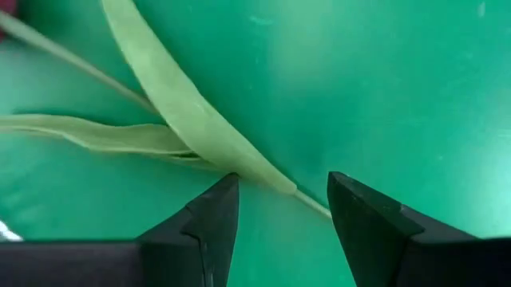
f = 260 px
How big is the gap between the gripper tips and the stem @ [313, 204]?
32 millimetres.
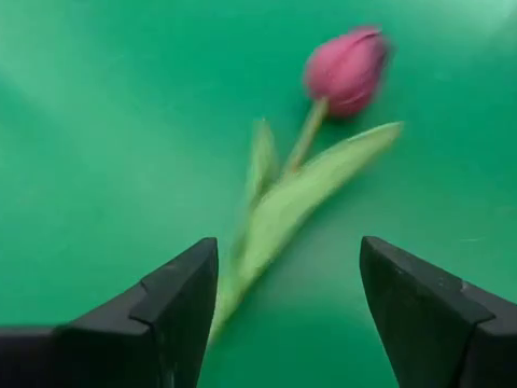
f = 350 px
How big is the gap between the gripper tips and the pink tulip?
101 millimetres.
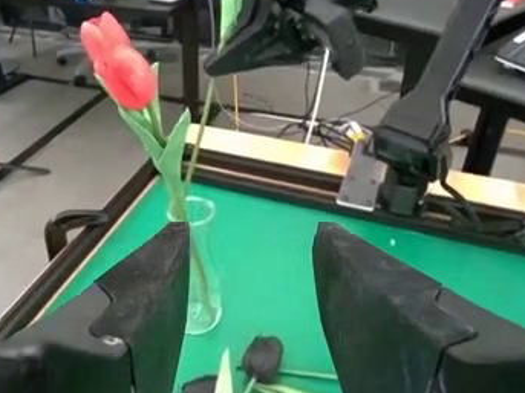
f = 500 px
How big is the gap between the gripper tips and the vase @ [201, 269]?
397 millimetres.
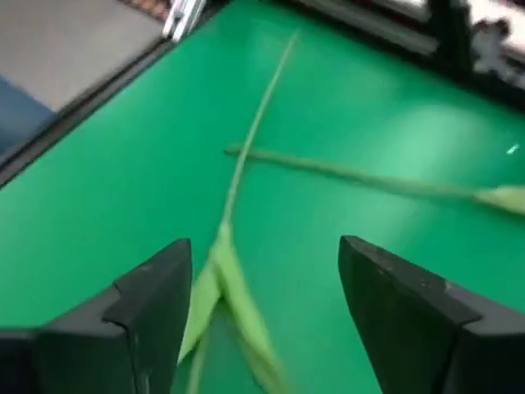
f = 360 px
How big is the gap between the gripper tips and the green stem @ [248, 143]?
184 millimetres.
